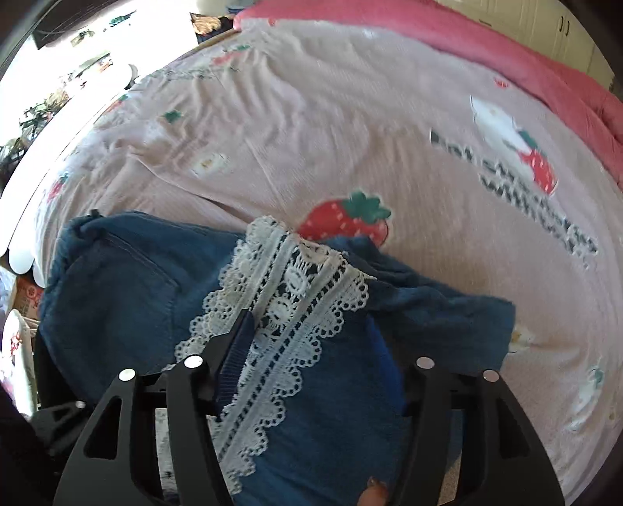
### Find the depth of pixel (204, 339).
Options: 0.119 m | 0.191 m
0.119 m

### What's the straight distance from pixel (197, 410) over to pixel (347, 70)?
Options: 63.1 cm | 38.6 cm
38.6 cm

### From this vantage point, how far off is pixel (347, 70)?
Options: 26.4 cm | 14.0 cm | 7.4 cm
26.4 cm

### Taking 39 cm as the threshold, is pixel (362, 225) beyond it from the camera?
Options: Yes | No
No

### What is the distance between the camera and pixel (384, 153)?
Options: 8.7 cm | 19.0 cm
19.0 cm

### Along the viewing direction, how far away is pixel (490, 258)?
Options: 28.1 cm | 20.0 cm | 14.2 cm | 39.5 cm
14.2 cm

